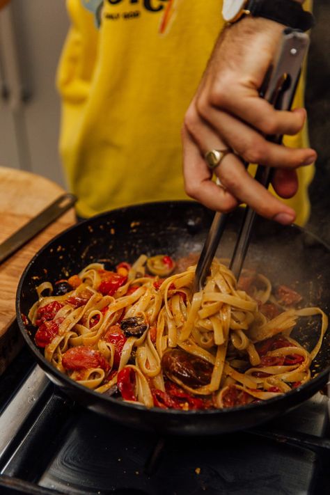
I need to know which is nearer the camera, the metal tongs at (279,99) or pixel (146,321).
The metal tongs at (279,99).

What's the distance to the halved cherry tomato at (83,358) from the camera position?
About 68.8 centimeters from the camera.

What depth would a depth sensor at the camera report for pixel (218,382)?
66.8 centimeters.

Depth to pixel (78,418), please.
Pixel (78,418) sits about 68.2 centimeters away.

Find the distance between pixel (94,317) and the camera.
75.0 centimeters.

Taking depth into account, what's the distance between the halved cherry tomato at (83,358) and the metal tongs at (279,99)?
It's about 28.1 centimeters.

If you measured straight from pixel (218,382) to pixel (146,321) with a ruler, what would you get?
approx 10.0 centimeters

